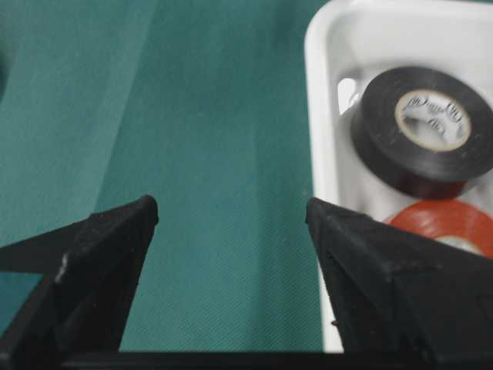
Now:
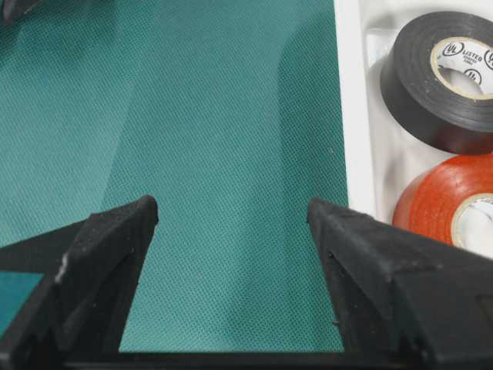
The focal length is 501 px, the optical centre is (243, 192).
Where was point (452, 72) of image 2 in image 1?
[417, 122]
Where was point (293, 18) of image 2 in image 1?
[270, 69]
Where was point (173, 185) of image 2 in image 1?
hidden
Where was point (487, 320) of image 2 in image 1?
on the gripper
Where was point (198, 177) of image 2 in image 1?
[178, 218]
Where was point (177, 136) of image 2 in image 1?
[159, 178]
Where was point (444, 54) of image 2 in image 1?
[409, 106]
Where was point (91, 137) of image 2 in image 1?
[76, 178]
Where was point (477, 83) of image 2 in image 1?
[440, 133]
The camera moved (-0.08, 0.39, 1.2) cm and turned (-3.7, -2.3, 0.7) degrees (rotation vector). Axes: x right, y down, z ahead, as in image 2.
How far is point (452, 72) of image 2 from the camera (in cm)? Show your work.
Same point in image 1: (417, 122)
Lens distortion: small
Corrected for the turn = (417, 122) rotated by (3.7, 2.3, -0.7) degrees = (441, 85)
Disparity in y = 85 - 72 = 13 px
Pixels from centre = 85 - 192 = -107 px
Depth = (focal length * move down - pixels from centre * move ahead) / disparity = (501 * 0.39 - (-107) * 1.2) / 13 = (195.39 - (-128.4)) / 13 = 323.79 / 13 = 24.9 cm
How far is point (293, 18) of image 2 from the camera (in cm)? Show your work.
Same point in image 1: (270, 69)
Lens distortion: small
Corrected for the turn = (270, 69) rotated by (3.7, 2.3, -0.7) degrees = (289, 33)
Disparity in y = 33 - 18 = 15 px
Pixels from centre = 33 - 192 = -159 px
Depth = (focal length * move down - pixels from centre * move ahead) / disparity = (501 * 0.39 - (-159) * 1.2) / 15 = (195.39 - (-190.8)) / 15 = 386.19 / 15 = 25.7 cm
